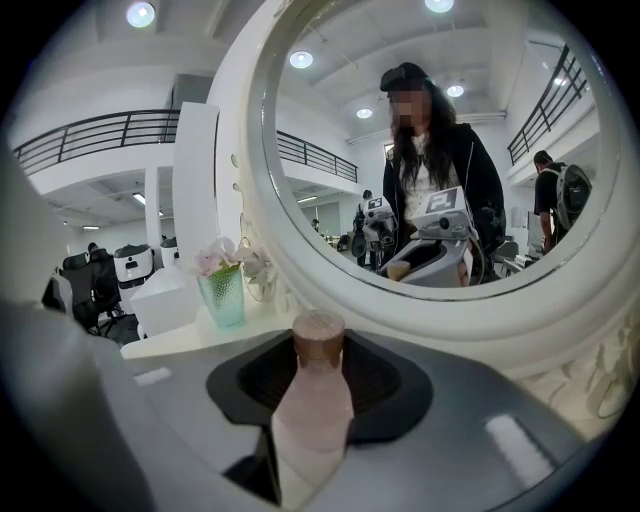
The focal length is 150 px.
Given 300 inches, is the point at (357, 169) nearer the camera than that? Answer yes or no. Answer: yes
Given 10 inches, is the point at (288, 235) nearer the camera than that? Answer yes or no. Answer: yes
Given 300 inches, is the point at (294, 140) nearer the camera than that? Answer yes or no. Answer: yes
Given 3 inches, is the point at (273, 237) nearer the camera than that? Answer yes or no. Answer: no
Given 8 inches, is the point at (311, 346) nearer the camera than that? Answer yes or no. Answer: yes
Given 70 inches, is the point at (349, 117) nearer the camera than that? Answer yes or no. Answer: no
